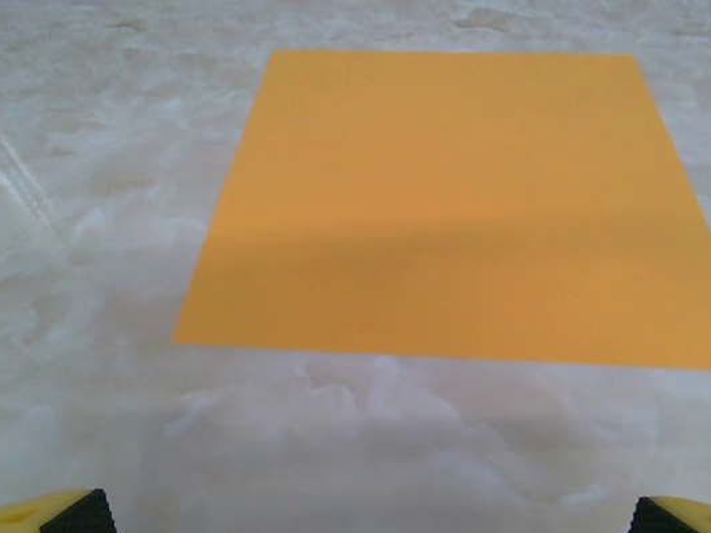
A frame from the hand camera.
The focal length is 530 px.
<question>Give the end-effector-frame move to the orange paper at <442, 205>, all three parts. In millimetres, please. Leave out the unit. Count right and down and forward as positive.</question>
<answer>30, -21, 149</answer>
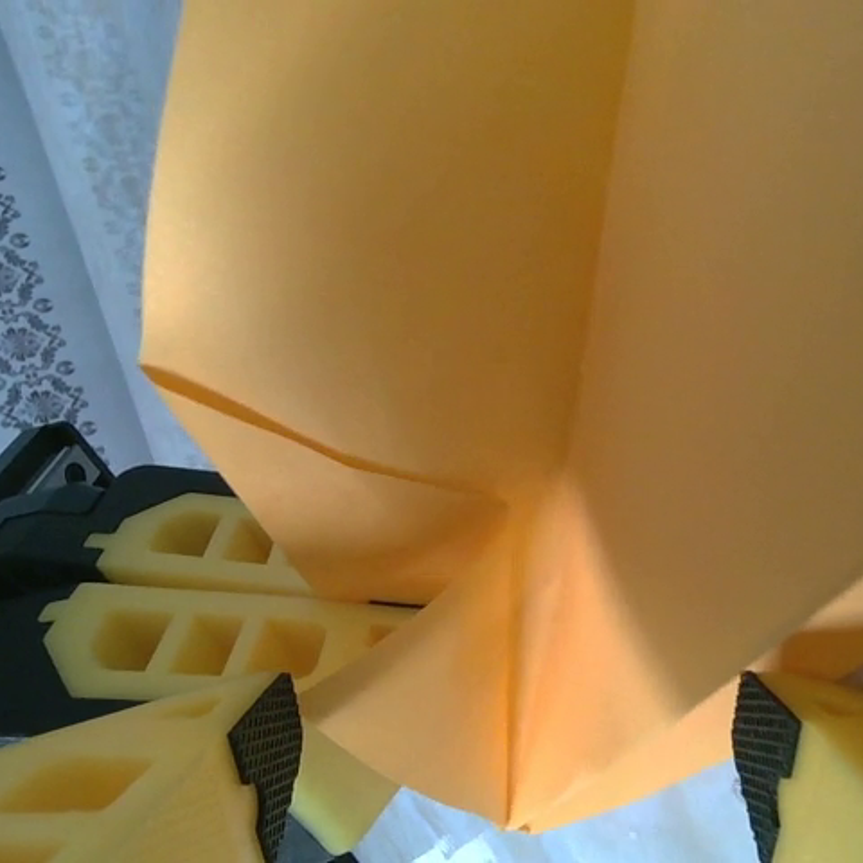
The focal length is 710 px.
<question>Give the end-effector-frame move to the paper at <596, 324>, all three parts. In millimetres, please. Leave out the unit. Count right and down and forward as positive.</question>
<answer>10, -46, 18</answer>
